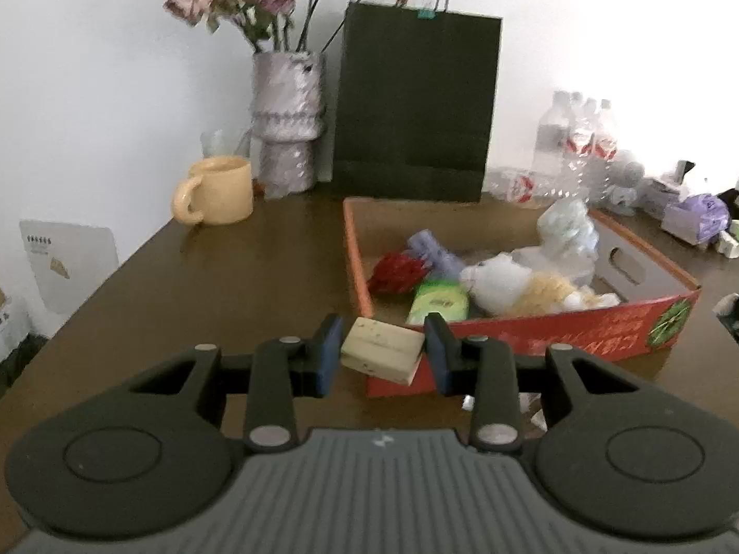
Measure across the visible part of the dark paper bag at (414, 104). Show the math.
Actual span ≈ 25.0 cm
Edges: (338, 97), (492, 112)
Span in pixels = sqrt((492 - 338)^2 + (112 - 97)^2) = 155 px
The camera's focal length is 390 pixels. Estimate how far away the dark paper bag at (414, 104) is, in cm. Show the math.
Distance = focal length * actual span / span in pixels = 390 * 25.0 / 155 = 62.9 cm
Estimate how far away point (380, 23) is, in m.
0.556
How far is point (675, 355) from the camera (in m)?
0.304
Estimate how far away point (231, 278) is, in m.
0.399
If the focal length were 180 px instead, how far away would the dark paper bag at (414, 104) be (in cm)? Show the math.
Distance = focal length * actual span / span in pixels = 180 * 25.0 / 155 = 29.0 cm
